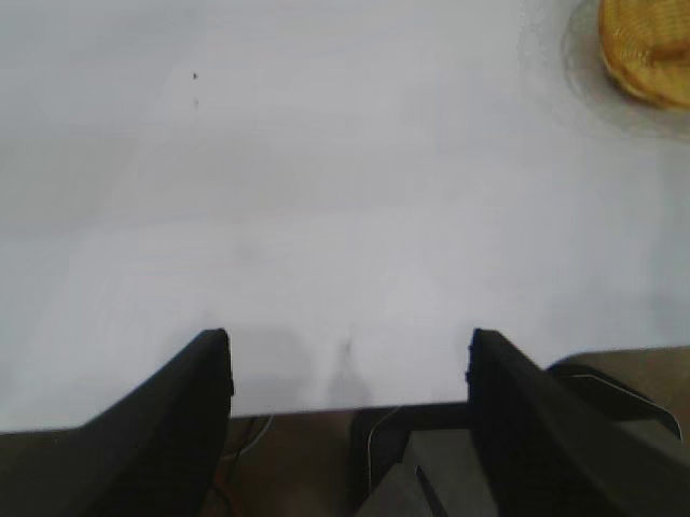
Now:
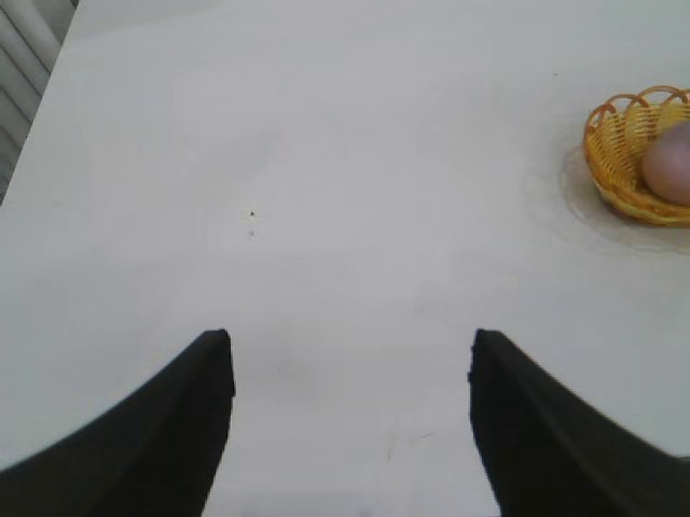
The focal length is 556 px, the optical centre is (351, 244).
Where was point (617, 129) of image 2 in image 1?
out of view
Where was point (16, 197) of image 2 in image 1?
out of view
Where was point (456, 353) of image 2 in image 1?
[423, 254]
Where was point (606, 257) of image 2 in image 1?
[597, 145]
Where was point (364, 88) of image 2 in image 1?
out of view
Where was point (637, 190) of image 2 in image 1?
[649, 62]
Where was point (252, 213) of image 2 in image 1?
[195, 76]
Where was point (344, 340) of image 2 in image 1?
[304, 237]
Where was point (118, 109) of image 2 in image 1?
out of view
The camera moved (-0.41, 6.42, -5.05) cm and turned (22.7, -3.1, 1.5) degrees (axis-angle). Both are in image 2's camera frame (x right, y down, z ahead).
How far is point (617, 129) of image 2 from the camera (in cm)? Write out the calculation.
Match in image 1: out of view, so can't triangulate
Depth by eye: about 41.9 cm
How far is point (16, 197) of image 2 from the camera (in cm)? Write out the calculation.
Match in image 1: out of view, so can't triangulate
Depth by eye: about 43.6 cm
